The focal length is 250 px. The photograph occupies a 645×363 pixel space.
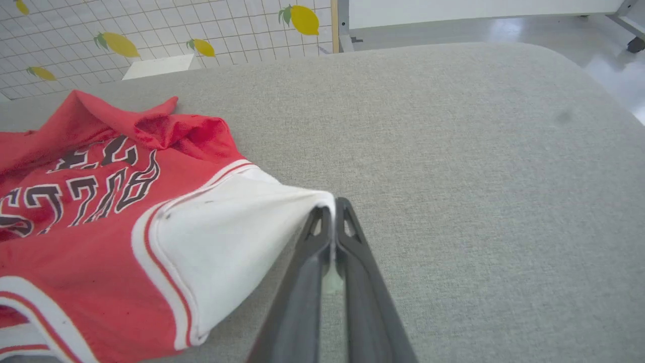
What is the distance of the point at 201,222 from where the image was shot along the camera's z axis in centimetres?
13.9

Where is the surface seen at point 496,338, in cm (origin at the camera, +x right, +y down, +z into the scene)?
(11.1, 10.0, 15.3)

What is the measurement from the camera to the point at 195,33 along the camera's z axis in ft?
2.509

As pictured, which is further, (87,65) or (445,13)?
(445,13)

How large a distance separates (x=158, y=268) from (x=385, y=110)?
24.4cm

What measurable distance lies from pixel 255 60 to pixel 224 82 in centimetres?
61.0

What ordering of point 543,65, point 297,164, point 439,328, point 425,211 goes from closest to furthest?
point 439,328
point 425,211
point 297,164
point 543,65

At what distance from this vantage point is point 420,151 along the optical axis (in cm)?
23.4

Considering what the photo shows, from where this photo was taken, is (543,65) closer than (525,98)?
No

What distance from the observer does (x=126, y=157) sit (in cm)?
23.9

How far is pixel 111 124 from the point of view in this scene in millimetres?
239

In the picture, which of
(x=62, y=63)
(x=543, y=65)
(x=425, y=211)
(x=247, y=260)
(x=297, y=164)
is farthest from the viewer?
(x=62, y=63)

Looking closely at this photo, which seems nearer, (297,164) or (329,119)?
(297,164)

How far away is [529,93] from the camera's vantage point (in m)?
0.280

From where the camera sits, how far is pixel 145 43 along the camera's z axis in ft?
2.557

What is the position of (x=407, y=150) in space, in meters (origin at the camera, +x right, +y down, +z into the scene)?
(0.082, -0.028, 0.235)

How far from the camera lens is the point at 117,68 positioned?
843 mm

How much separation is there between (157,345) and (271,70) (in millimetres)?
320

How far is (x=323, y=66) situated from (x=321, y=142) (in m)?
0.147

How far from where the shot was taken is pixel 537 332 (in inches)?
6.14

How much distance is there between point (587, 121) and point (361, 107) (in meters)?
0.244

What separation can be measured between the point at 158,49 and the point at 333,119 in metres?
0.848

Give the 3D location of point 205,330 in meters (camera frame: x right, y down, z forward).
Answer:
(-0.069, 0.090, 0.146)
